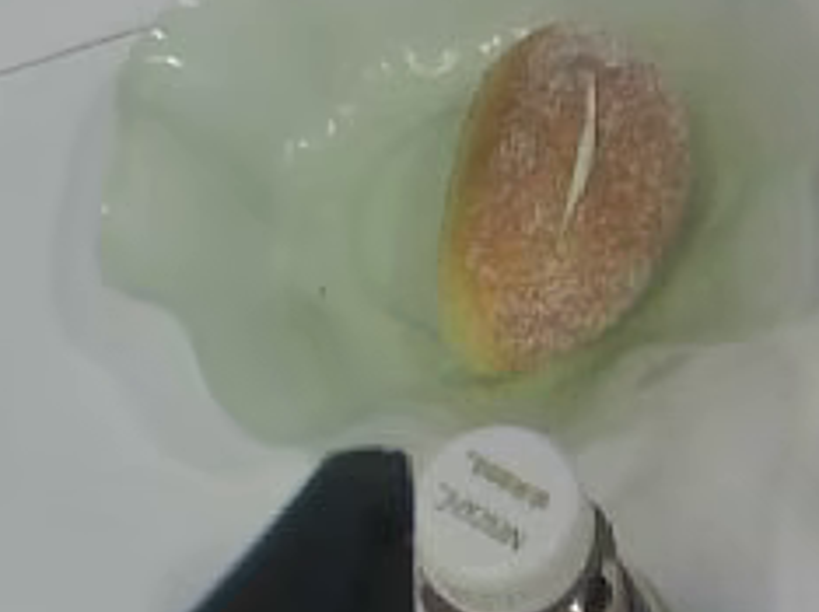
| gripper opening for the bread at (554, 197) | 6.6 cm |
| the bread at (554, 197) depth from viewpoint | 46.7 cm |
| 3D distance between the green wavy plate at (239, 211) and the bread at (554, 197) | 11.3 cm |
